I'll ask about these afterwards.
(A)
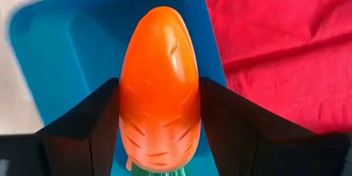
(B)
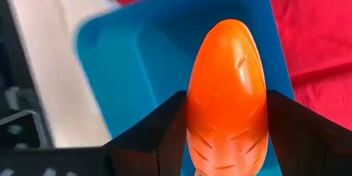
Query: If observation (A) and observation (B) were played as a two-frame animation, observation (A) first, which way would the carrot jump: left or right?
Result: right
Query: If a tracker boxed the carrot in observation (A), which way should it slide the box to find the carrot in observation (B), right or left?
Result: right
